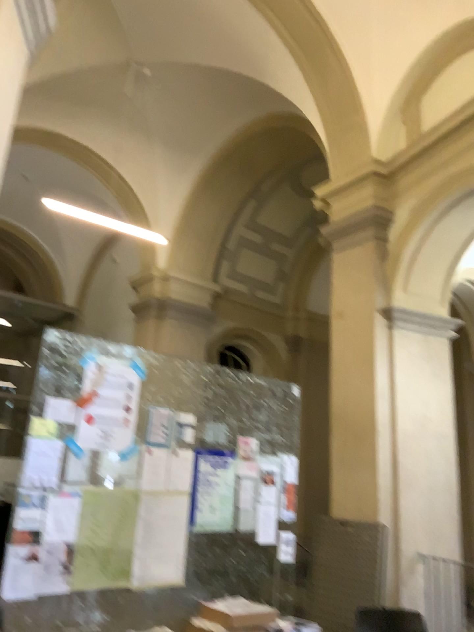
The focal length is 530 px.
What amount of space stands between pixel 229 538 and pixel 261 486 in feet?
1.68

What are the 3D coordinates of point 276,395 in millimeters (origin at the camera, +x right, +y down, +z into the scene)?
(350, 735, 4812)

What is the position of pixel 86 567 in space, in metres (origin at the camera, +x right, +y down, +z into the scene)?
(-0.97, 1.63, 3.40)

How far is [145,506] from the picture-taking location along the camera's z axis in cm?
375

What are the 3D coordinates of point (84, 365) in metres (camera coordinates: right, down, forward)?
(-1.06, 0.35, 3.63)

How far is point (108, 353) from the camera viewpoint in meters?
3.82

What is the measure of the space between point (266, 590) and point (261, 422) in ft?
4.30

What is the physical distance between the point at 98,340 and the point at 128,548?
56.9 inches

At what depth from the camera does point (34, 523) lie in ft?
10.6

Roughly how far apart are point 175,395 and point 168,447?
395 mm

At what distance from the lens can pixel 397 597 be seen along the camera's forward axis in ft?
10.9

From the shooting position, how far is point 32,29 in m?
3.47

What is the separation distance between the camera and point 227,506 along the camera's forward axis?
4246 mm

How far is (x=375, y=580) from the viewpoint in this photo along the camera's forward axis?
3.43m

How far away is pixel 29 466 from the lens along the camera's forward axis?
130 inches

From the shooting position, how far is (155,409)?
3.97 meters
